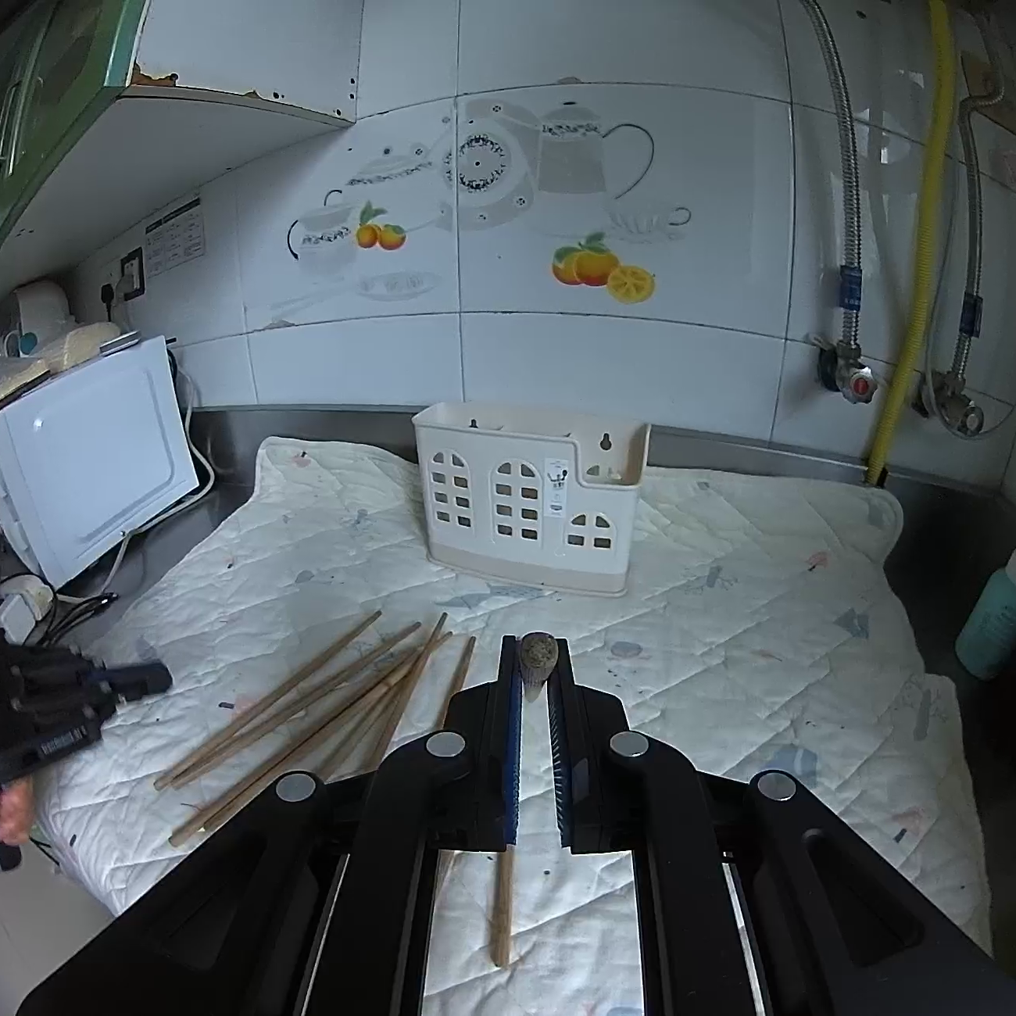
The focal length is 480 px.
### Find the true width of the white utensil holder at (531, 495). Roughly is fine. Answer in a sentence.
The width across the white utensil holder at (531, 495) works out to 19 cm.

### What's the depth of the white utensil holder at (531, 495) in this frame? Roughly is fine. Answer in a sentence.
In this image, the depth of the white utensil holder at (531, 495) is roughly 39 cm.

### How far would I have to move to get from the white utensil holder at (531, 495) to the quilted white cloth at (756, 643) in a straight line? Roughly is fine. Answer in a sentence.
Measured point to point, the white utensil holder at (531, 495) and the quilted white cloth at (756, 643) are 22 cm apart.

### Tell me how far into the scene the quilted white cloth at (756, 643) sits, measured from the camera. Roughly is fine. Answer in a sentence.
The camera is separated from the quilted white cloth at (756, 643) by 36 cm.

